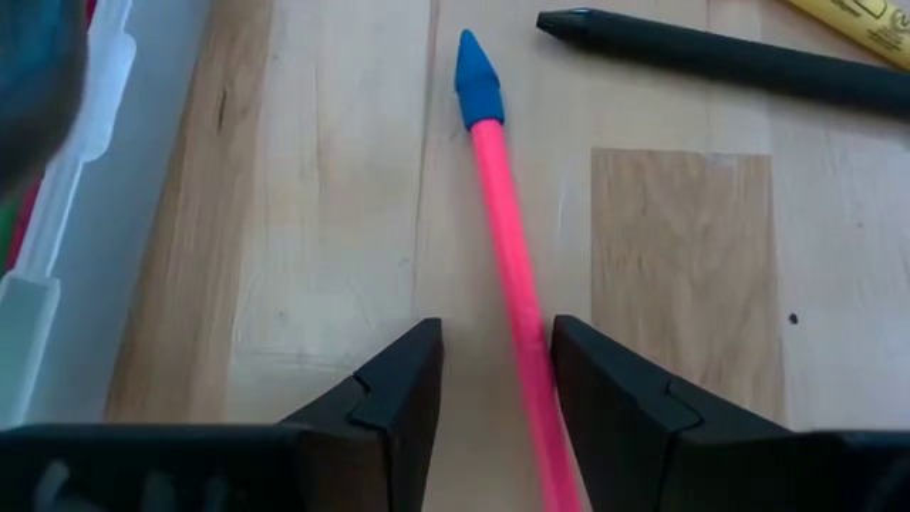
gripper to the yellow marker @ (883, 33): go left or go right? Right.
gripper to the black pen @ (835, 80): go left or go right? Right.
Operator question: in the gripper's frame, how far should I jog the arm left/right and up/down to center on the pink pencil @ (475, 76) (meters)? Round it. Left by 0.01 m / up by 0.06 m.
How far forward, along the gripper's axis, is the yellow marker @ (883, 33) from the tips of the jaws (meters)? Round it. 0.02 m.
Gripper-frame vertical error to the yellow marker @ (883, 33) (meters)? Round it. Up by 0.07 m.
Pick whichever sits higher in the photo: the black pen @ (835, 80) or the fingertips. The black pen @ (835, 80).
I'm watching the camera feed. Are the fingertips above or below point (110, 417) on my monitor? Above.
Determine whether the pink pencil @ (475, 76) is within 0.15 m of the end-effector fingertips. Yes.
